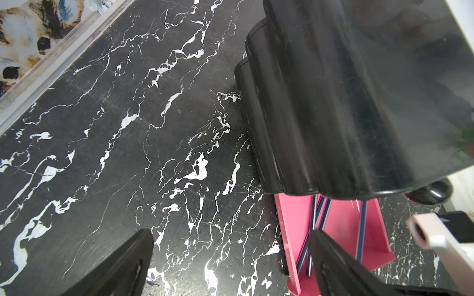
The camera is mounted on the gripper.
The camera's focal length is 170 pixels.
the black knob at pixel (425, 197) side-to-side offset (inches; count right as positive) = 6.5
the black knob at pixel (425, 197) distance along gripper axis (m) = 0.045
